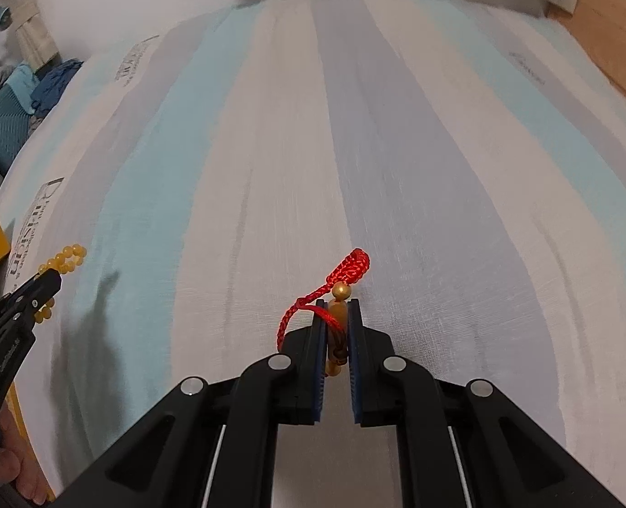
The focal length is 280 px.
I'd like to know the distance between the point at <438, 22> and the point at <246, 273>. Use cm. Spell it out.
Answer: Seventy-five centimetres
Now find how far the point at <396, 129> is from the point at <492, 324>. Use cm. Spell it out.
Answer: Twenty-three centimetres
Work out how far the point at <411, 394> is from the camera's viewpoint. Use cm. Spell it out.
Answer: Six centimetres
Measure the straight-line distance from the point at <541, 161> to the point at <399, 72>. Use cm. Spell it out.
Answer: Twenty-six centimetres
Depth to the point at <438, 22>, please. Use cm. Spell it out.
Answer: Forty-eight centimetres
